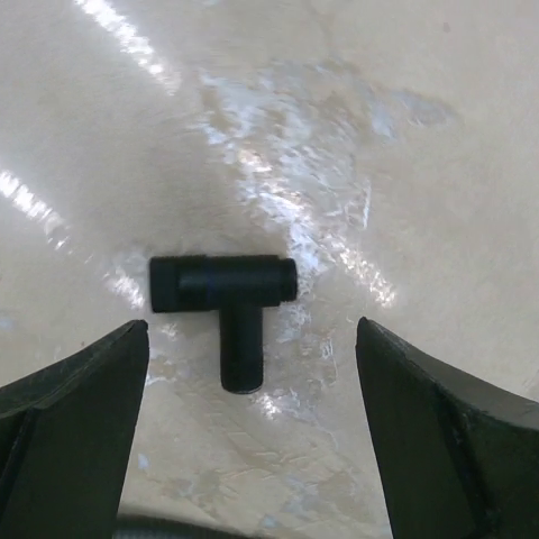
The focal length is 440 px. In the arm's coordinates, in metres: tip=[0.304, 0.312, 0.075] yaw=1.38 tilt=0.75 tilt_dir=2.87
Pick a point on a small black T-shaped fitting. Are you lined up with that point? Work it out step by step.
Small black T-shaped fitting: at (235, 285)
Going straight down, the gripper lands at: (244, 304)
Gap right in the image ≈ -0.005 m
Gap up in the image ≈ 0.008 m
Image right, in the arm's axes = (cos(yaw), sin(yaw)) = (cos(1.38), sin(1.38)) = (0.190, 0.982)
Image up, in the arm's axes = (-sin(yaw), cos(yaw)) = (-0.982, 0.190)
Move = gap right * image right + gap up * image up = -0.005 * (0.190, 0.982) + 0.008 * (-0.982, 0.190) = (-0.009, -0.003) m
Goal = tip + move = (0.304, 0.312) + (-0.009, -0.003) = (0.295, 0.309) m
Length of the move = sqrt((-0.009)^2 + (-0.003)^2) = 0.009 m
Lined up (within 0.02 m)? 0.009 < 0.02, so yes
